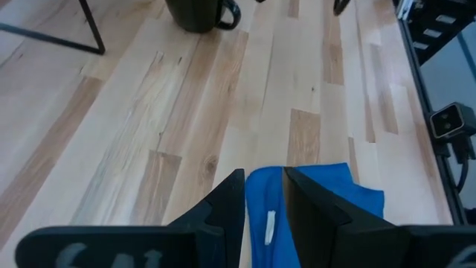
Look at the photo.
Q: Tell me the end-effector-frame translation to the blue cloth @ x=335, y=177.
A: right 112 mm, down 101 mm and forward 179 mm
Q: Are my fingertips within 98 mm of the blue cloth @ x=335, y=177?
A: no
